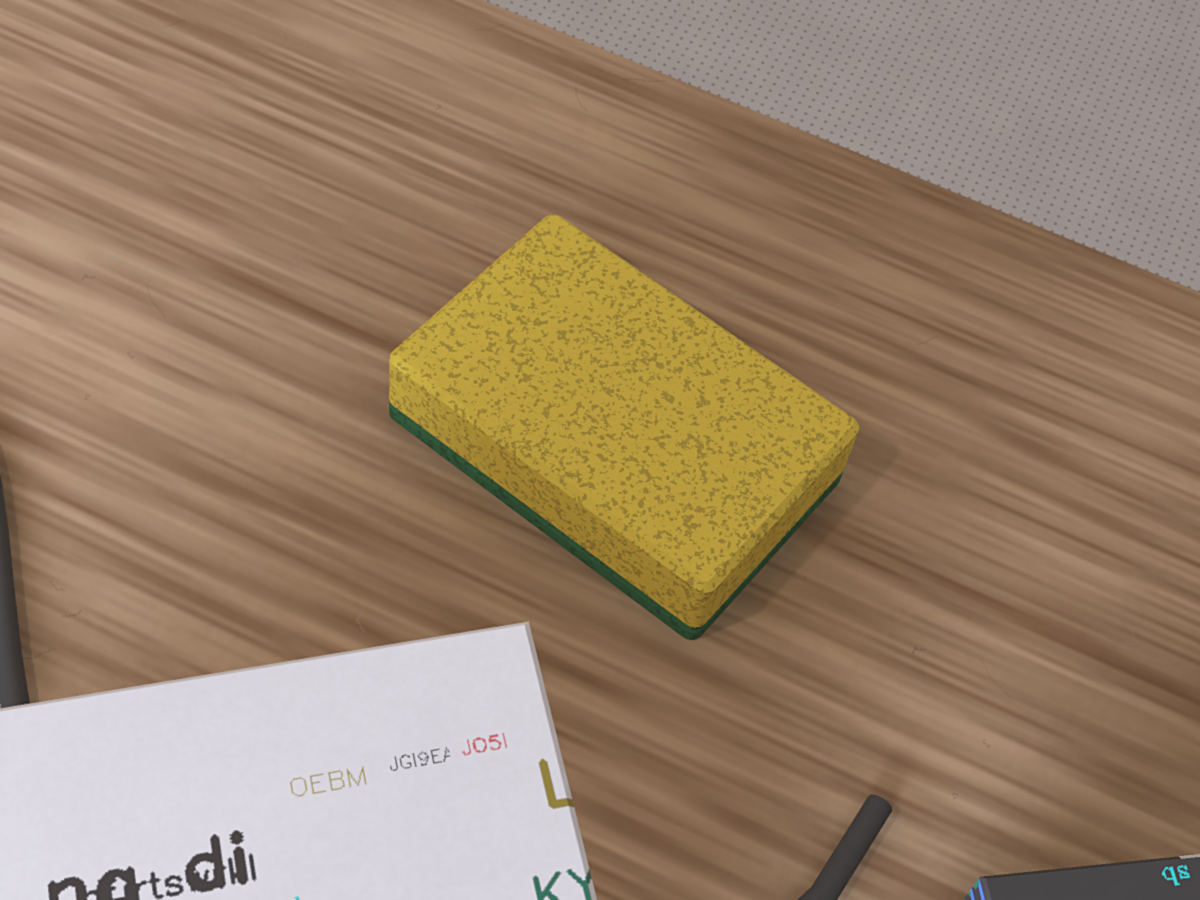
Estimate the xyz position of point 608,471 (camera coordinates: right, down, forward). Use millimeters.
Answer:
(2, 6, 500)

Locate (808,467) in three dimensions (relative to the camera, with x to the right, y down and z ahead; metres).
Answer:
(0.054, 0.005, 0.507)

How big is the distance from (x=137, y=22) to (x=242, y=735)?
414mm

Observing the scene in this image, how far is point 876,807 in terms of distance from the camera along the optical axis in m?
0.479

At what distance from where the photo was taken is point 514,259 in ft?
1.755

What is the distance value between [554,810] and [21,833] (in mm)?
64

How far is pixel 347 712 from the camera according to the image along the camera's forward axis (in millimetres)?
248

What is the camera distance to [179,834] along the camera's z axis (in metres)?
0.236

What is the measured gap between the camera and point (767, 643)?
20.05 inches

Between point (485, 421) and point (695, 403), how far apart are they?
0.183 ft

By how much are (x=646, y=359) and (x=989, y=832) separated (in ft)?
0.494

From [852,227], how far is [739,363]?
0.296 feet

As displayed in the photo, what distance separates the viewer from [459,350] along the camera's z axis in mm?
516

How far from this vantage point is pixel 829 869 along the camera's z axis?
1.541ft

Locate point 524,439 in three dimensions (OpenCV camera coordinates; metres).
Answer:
(-0.019, -0.003, 0.503)

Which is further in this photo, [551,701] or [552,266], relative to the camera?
[552,266]

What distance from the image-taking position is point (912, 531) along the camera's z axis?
0.533 meters

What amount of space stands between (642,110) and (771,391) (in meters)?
0.132

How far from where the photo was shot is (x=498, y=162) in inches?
23.29

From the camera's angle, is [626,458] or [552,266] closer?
[626,458]
